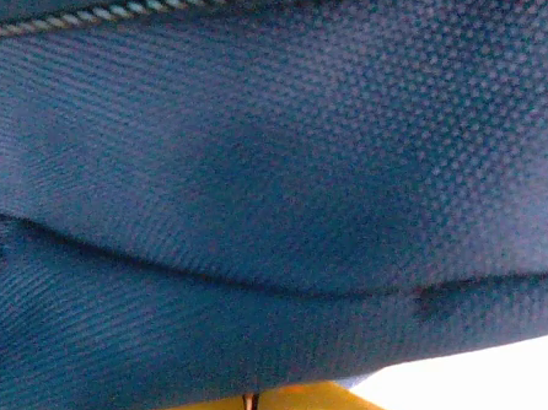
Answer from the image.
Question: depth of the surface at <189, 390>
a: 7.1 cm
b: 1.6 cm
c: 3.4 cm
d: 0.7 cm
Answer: a

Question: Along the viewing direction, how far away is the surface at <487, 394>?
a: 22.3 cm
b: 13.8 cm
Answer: a

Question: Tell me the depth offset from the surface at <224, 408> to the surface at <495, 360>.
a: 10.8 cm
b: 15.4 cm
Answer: b

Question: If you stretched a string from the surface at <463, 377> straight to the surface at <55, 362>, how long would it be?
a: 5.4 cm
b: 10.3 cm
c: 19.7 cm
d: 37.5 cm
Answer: c

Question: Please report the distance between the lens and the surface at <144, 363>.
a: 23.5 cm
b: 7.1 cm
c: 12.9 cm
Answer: b

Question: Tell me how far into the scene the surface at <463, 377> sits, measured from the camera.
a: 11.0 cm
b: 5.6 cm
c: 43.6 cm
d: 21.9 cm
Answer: d

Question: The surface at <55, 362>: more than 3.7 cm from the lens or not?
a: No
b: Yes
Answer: b

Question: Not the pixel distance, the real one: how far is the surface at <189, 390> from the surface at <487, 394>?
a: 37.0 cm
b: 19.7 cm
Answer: b

